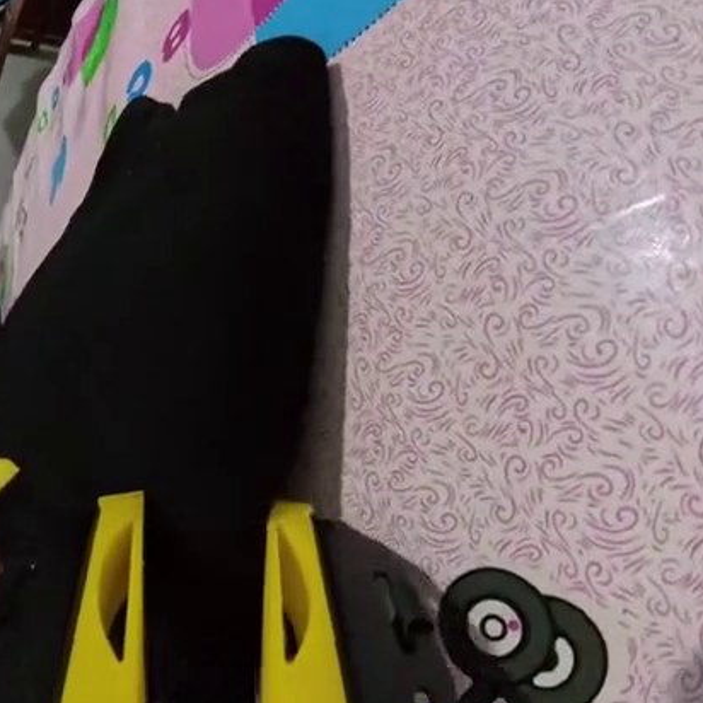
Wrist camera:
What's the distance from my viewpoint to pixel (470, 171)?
The camera is 16.3 centimetres from pixel (470, 171).

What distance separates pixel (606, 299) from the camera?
I'd say 13.0 centimetres.

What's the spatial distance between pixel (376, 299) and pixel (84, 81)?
Close to 61.3 centimetres.

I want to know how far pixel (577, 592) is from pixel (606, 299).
It's about 7.8 centimetres.

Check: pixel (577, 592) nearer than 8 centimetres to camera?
no

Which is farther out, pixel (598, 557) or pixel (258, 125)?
Pixel (258, 125) is more distant.

